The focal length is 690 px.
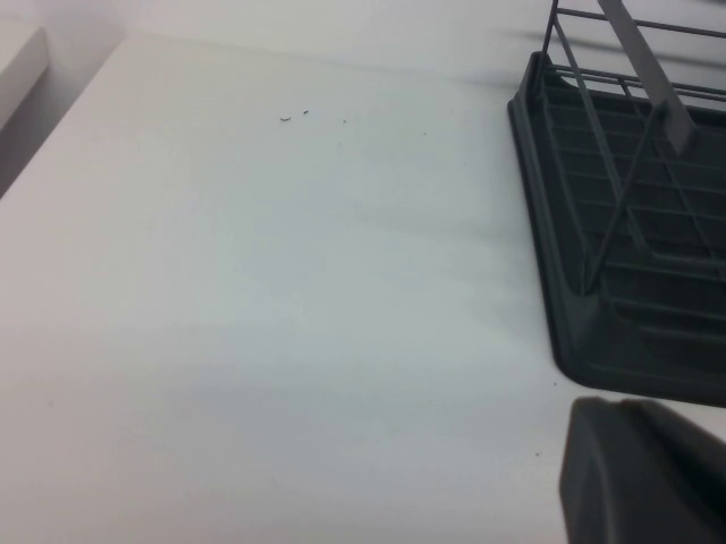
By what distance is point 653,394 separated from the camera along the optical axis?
36.0 cm

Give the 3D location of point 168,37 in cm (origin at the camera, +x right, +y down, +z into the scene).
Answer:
(-16.5, -21.7, 60.3)

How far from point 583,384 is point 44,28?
531 mm

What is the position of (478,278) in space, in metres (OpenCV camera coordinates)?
(0.072, -0.006, 0.418)

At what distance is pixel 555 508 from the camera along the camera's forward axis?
30.3 centimetres

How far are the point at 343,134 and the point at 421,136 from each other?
6.3 cm

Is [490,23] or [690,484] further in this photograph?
[490,23]

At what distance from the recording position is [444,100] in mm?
597

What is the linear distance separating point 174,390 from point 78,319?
67mm

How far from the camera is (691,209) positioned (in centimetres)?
49.0

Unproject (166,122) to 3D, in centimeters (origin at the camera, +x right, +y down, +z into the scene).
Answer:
(-13.9, -11.9, 49.9)

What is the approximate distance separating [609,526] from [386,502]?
0.221m

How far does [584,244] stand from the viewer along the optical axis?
1.282 ft

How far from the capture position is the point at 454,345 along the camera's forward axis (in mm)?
372

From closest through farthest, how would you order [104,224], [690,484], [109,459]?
[690,484]
[109,459]
[104,224]

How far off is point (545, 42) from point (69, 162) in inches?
14.78

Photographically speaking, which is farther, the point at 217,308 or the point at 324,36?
the point at 324,36

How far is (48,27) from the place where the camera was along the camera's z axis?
23.53 inches

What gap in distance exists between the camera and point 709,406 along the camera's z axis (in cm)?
36.3

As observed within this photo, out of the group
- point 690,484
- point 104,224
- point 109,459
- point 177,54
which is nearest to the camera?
point 690,484

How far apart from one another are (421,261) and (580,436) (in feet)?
1.047

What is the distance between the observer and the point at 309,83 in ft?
1.908

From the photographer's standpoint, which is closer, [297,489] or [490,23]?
[297,489]
